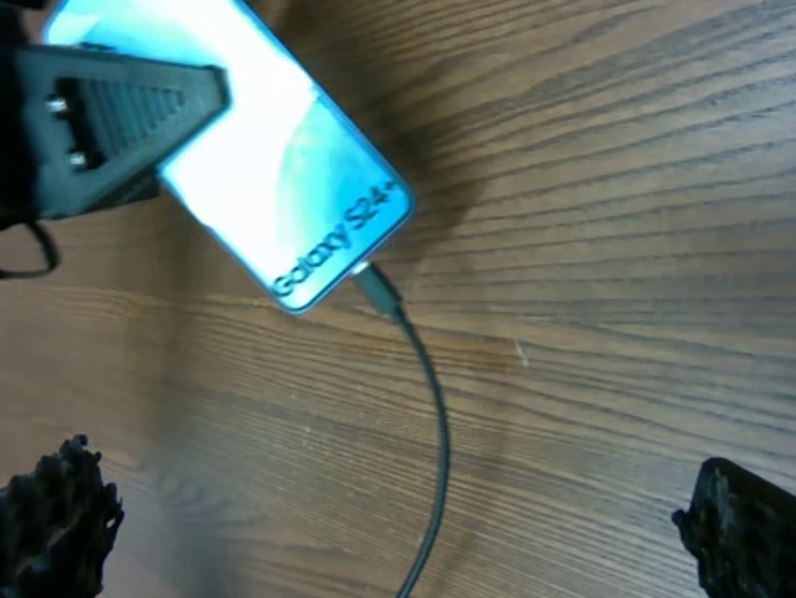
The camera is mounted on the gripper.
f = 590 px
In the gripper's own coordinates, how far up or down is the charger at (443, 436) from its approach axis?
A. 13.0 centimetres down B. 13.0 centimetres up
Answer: A
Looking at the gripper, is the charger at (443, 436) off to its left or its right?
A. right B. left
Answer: A
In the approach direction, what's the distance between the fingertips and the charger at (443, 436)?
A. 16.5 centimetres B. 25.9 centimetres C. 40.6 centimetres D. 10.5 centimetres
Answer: A
